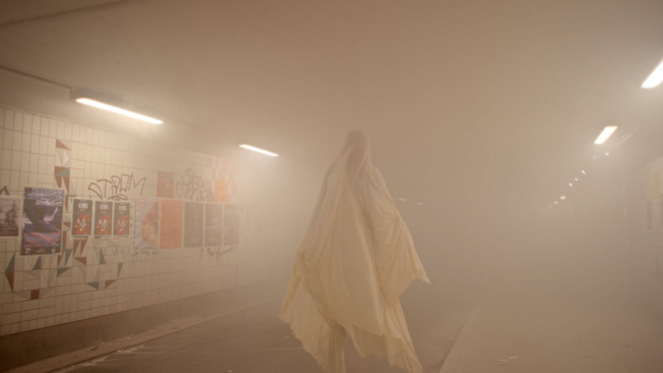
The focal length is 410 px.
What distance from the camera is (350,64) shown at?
541cm

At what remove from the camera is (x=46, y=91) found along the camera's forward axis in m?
5.55

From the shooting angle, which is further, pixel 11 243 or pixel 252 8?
pixel 11 243

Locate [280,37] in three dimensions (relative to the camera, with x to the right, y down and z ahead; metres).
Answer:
(-0.57, -1.67, 4.66)

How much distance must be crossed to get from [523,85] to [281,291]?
862cm

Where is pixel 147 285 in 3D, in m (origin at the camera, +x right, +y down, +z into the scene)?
(-3.41, 1.83, 7.69)

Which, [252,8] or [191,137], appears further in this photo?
[191,137]

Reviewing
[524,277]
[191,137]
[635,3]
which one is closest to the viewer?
[635,3]

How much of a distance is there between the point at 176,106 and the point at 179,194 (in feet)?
7.80

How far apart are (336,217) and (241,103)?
152 inches

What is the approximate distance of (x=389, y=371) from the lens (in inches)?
196

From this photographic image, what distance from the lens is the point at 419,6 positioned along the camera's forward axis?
3.99 metres

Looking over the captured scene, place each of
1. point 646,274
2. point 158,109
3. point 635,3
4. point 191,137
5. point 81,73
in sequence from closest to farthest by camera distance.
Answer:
point 635,3, point 81,73, point 158,109, point 191,137, point 646,274

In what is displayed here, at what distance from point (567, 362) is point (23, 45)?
7129mm

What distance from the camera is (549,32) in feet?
14.9

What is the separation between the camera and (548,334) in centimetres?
645

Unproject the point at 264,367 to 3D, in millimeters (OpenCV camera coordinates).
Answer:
(-820, 2230, 5113)

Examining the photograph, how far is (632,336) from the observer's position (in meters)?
6.34

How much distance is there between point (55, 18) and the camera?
394 cm

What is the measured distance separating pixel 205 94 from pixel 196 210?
3428mm

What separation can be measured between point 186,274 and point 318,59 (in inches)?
222

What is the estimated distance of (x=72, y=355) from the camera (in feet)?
20.0

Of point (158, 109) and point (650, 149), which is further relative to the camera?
point (650, 149)
